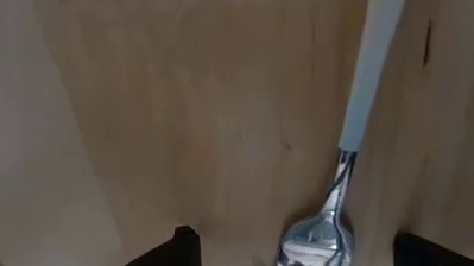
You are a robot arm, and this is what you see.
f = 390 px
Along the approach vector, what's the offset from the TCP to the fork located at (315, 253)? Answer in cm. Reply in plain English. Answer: In the pointing direction, the distance still to close between the jaws and the fork located at (315, 253) is 0.7 centimetres.
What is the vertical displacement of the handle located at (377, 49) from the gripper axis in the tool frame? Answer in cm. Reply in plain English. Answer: In tool coordinates, the vertical delta from the gripper's pointing axis to the handle located at (377, 49) is 5.5 centimetres up.
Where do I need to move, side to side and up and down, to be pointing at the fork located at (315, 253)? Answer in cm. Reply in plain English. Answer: In the wrist camera view, aligning the jaws with the fork located at (315, 253) takes a move of 0.3 centimetres right and 0.5 centimetres down.
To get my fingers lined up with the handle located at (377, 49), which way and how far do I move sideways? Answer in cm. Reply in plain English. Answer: The left/right displacement of the handle located at (377, 49) relative to the tool tip is 1.3 centimetres right.
